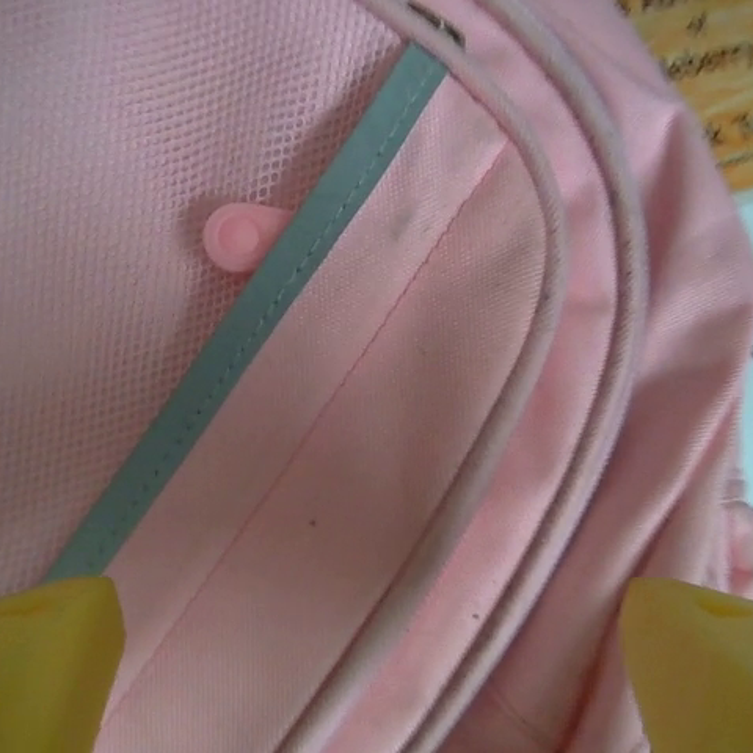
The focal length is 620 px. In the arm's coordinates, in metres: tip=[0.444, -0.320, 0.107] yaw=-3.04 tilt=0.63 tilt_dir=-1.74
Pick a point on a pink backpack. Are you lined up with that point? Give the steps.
Pink backpack: at (371, 471)
Going straight down, the gripper lands at: (343, 575)
Error right in the picture ≈ 0.005 m
Error up in the picture ≈ 0.020 m
Picture right, in the arm's axes = (cos(yaw), sin(yaw)) = (cos(-3.04), sin(-3.04)) = (-0.995, -0.101)
Picture up, in the arm's axes = (-sin(yaw), cos(yaw)) = (0.101, -0.995)
Move = error right × picture right + error up × picture up = 0.005 × (-0.995, -0.101) + 0.020 × (0.101, -0.995) = (-0.003, -0.020) m
Target = tip + move = (0.444, -0.320) + (-0.003, -0.020) = (0.441, -0.340) m
Length of the move = √((-0.003)² + (-0.020)²) = 0.02022 m
Lined up (within 0.02 m)? 0.02022 ≥ 0.02, so no
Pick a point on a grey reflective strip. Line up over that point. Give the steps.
Grey reflective strip: at (388, 121)
Going straight down, the gripper lands at: (343, 575)
Error right in the picture ≈ 0.007 m
Error up in the picture ≈ 0.088 m
Picture right, in the arm's axes = (cos(yaw), sin(yaw)) = (cos(-3.04), sin(-3.04)) = (-0.995, -0.101)
Picture up, in the arm's axes = (-sin(yaw), cos(yaw)) = (0.101, -0.995)
Move = error right × picture right + error up × picture up = 0.007 × (-0.995, -0.101) + 0.088 × (0.101, -0.995) = (0.002, -0.088) m
Target = tip + move = (0.444, -0.320) + (0.002, -0.088) = (0.446, -0.408) m
Length of the move = √(0.002² + (-0.088)²) = 0.088 m
Lined up before the move (within 0.02 m)? 0.088 ≥ 0.02, so no
